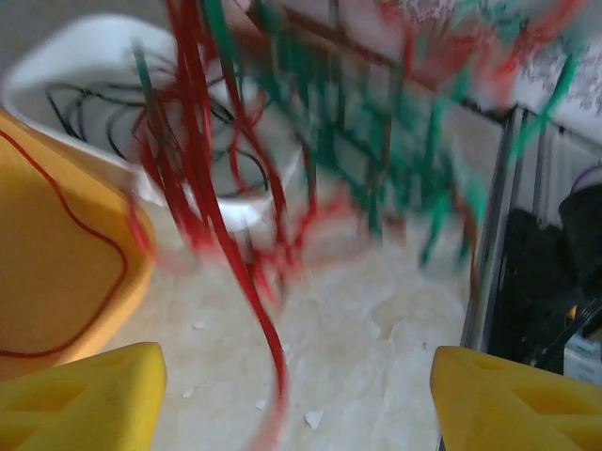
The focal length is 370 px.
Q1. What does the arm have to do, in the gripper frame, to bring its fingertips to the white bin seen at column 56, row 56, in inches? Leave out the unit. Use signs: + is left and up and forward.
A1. (8.6, 2.6, 11.7)

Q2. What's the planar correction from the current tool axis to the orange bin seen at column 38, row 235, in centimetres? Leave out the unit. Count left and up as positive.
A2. (21.2, -6.5)

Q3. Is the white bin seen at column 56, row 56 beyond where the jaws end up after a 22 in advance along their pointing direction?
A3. No

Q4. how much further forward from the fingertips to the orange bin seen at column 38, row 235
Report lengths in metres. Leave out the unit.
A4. 0.196

